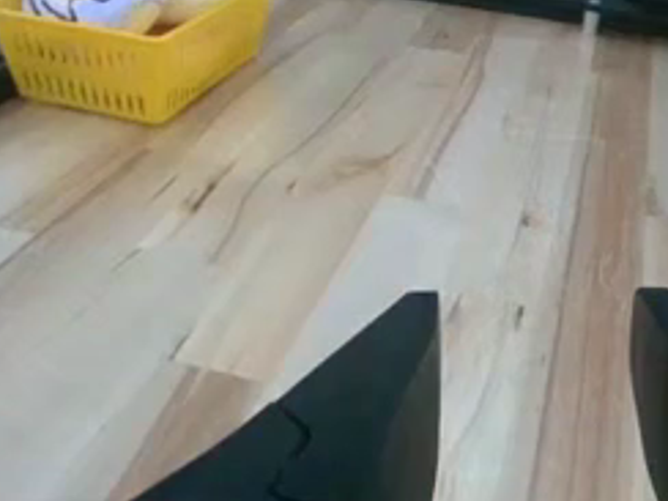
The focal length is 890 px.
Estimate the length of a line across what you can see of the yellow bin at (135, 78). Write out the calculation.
True size ~ 15.9 cm
Opposite edges: (12, 73), (267, 12)
Apparent size = sqrt((267 - 12)**2 + (73 - 12)**2) = 262 px
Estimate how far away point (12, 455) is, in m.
0.283
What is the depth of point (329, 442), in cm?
6.7
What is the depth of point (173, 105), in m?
0.503
